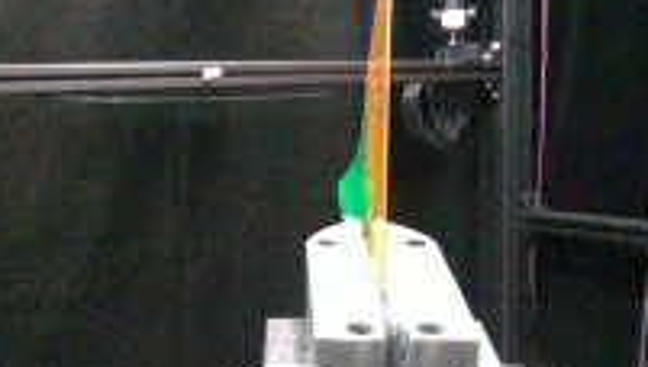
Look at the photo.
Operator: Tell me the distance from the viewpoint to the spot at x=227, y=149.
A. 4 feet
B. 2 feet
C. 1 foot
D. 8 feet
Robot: A. 4 feet
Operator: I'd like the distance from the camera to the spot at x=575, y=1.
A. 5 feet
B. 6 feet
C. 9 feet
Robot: A. 5 feet
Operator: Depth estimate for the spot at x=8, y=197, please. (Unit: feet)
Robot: 4 feet.
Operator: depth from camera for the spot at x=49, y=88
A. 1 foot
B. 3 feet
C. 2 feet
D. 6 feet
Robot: B. 3 feet
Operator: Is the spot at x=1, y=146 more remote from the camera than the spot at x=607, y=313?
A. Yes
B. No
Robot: B. No
